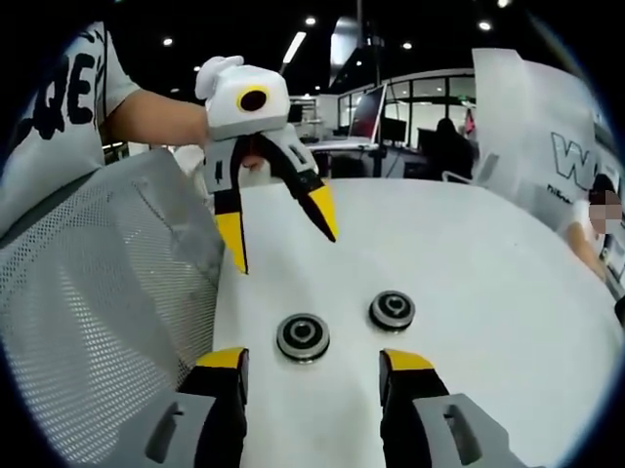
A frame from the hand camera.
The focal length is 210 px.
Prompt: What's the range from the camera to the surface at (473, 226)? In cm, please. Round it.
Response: Around 38 cm.

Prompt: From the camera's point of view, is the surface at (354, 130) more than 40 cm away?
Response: Yes.

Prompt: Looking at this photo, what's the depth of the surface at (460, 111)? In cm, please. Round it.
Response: Around 210 cm.

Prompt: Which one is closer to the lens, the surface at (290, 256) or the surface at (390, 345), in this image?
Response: The surface at (390, 345).

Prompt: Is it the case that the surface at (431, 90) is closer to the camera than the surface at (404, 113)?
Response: Yes.

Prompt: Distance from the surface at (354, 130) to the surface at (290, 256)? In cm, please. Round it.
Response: Around 76 cm.

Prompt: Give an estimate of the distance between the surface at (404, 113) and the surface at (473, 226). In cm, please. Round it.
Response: Around 407 cm.

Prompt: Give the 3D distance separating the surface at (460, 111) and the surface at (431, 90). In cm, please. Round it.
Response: Around 74 cm.

